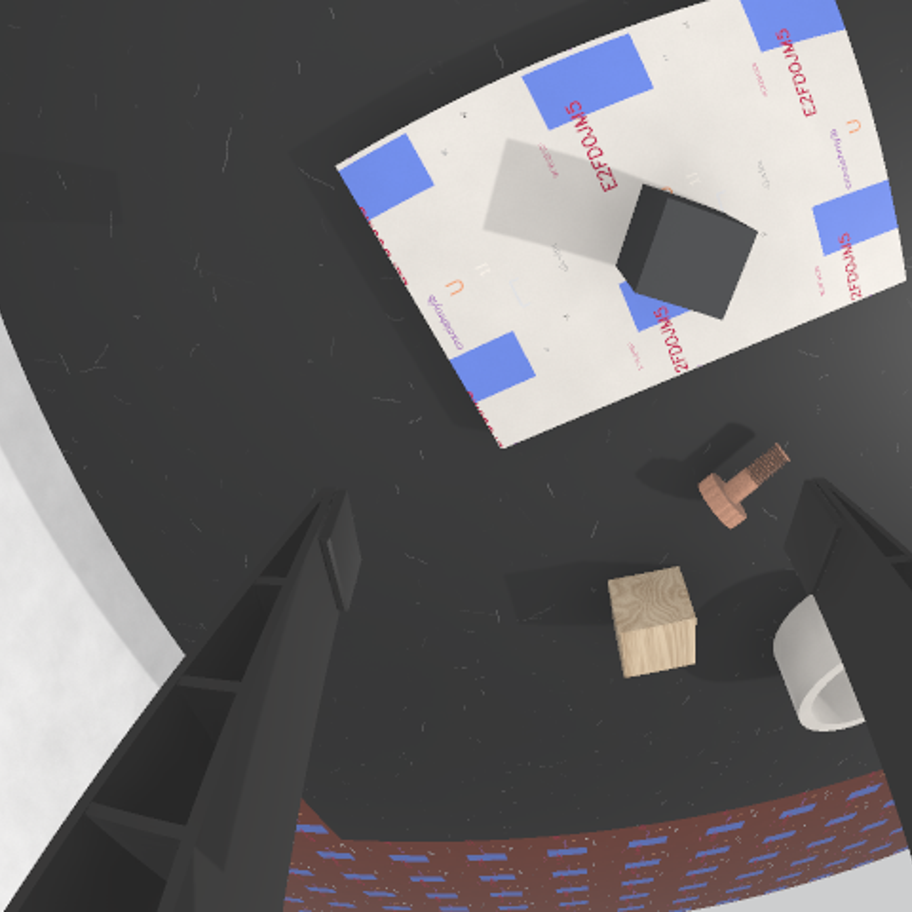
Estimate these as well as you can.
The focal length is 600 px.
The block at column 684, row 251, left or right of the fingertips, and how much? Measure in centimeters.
The TCP must translate sideways to align with the block at column 684, row 251, by 3.6 cm to the right.
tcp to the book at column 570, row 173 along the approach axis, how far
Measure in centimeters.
Measured along the approach axis, the fingertips are short of the book at column 570, row 173 by 10.5 cm.
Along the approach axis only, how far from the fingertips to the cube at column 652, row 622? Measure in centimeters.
The forward offset of the cube at column 652, row 622 from the gripper's fingertips along the gripper's pointing direction is 9.1 cm.
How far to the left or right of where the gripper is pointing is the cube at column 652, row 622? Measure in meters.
The arm's lateral step to align the jaws with the cube at column 652, row 622 is 0.053 m to the right.
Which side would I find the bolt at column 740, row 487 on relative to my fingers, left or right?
For alignment with the bolt at column 740, row 487, the direction of travel is right.
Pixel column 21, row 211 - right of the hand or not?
No.
